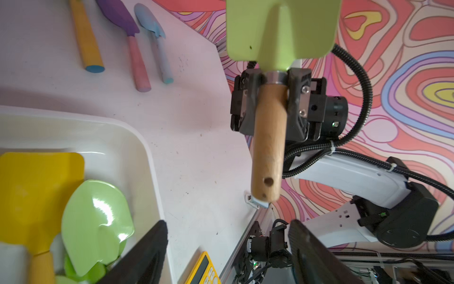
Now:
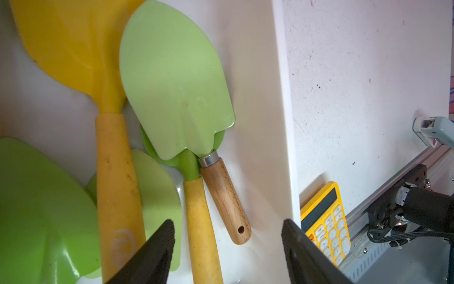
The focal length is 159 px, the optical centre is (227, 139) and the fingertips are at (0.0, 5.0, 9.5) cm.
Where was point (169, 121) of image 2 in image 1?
[87, 245]
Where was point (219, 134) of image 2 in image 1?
[123, 243]
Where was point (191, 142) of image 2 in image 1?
[102, 255]
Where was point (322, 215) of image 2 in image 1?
[201, 279]
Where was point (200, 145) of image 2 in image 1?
[108, 257]
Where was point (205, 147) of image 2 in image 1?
[111, 256]
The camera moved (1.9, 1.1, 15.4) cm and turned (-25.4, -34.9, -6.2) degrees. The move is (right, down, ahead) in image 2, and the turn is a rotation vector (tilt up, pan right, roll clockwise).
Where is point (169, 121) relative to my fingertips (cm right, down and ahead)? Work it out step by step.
Same point in image 1: (87, 245)
Lens distortion: small
Without the rotation = (87, 245) rotated by (25.4, 34.9, 6.2) degrees = (214, 142)
Shift in x = 214 − 169 = 45 px
Pixels from centre = 214 − 227 = -13 px
Depth = (focal length × move right − pixels from centre × move ahead) ÷ shift = (159 × 1.9 − (-13) × 15.4) ÷ 45 = (302.1 − (-200.2)) ÷ 45 = 502.3 ÷ 45 = 11.2 cm
Right of the camera = (x − centre x) × depth ÷ focal length = (169 − 227) × 11.2 ÷ 159 = -4.1 cm
Down from the camera = (y − centre y) × depth ÷ focal length = (121 − 139) × 11.2 ÷ 159 = -1.3 cm
From the fingertips = (right, down, depth) − fingertips = (-4.1, -1.3, 11.2) − (0.0, 5.0, 9.5) = (-4.1, -6.3, 1.7) cm
Is that point where the fingertips would close? no
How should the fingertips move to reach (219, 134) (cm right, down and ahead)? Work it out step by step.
Same point in image 1: (123, 243)
Lens distortion: small, but non-square pixels can throw off triangulation
Estimated depth ≈ 14.1 cm
Right of the camera = (x − centre x) × depth ÷ focal length = (219 − 227) × 14.1 ÷ 159 = -0.7 cm
Down from the camera = (y − centre y) × depth ÷ focal length = (134 − 139) × 14.1 ÷ 159 = -0.4 cm
From the fingertips = (right, down, depth) − fingertips = (-0.7, -0.4, 14.1) − (0.0, 5.0, 9.5) = (-0.7, -5.4, 4.6) cm
Is that point where the fingertips would close? no
